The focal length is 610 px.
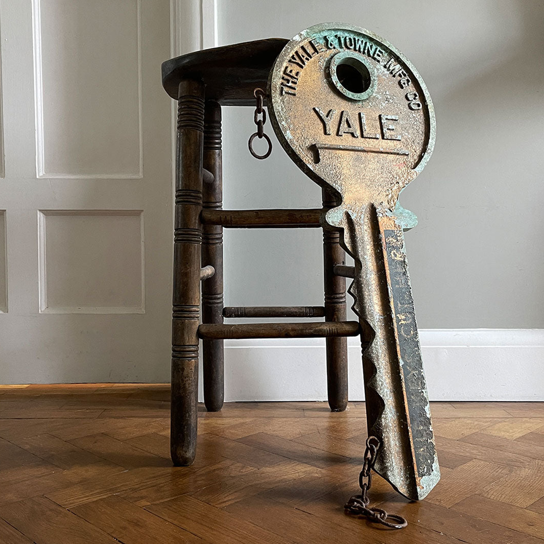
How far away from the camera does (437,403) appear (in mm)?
1569

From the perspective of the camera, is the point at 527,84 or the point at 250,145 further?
the point at 527,84

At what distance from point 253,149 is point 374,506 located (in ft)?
3.27

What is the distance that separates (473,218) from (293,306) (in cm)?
54

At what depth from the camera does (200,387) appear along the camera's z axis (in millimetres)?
1604

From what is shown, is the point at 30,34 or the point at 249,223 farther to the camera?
the point at 30,34

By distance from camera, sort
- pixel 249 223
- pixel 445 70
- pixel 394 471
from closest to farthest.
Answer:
pixel 394 471 < pixel 249 223 < pixel 445 70

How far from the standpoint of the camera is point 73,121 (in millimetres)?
1816

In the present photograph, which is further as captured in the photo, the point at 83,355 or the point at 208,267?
the point at 83,355

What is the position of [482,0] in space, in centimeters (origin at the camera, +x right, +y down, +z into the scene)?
(55, -71, 161)

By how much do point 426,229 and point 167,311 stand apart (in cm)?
79

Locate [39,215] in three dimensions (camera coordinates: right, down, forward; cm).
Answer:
(-69, -17, 180)

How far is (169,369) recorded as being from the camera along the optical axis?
1858mm

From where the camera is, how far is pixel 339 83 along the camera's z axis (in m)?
1.02

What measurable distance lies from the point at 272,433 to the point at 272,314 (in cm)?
29

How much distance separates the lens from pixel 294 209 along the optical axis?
1.43 m

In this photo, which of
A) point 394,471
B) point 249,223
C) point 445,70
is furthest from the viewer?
point 445,70

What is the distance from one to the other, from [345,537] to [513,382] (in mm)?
946

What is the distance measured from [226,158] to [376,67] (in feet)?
2.08

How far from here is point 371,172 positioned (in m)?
1.02

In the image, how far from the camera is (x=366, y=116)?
103cm

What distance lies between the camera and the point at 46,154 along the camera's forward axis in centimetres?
181

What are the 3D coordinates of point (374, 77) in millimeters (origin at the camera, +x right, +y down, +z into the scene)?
(176, -333, 1055)
